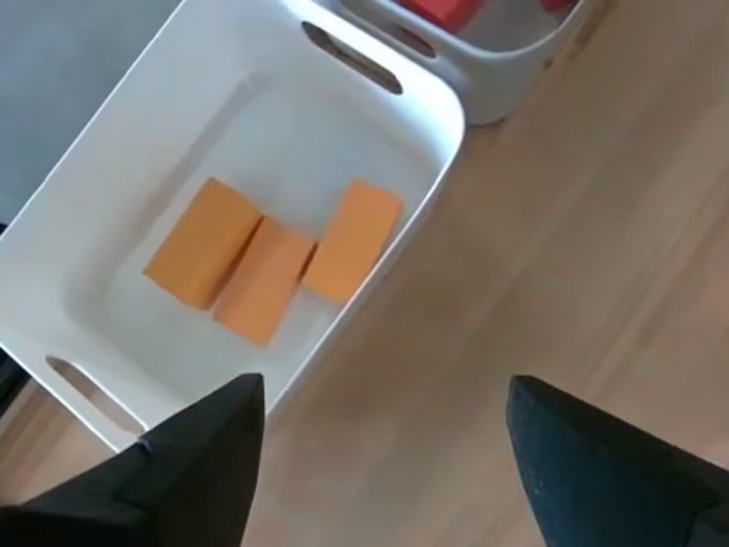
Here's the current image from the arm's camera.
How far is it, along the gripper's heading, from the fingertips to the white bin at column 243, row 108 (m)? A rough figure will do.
0.23 meters
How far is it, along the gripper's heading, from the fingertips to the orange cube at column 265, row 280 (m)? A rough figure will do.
0.17 meters
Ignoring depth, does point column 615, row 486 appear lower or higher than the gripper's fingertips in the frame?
lower
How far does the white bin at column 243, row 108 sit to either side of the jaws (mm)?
69 millimeters left
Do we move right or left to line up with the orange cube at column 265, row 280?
left
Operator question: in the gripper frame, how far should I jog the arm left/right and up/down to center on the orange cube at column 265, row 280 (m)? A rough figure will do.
0.05 meters left / 0.03 meters down
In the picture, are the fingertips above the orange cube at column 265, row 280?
no
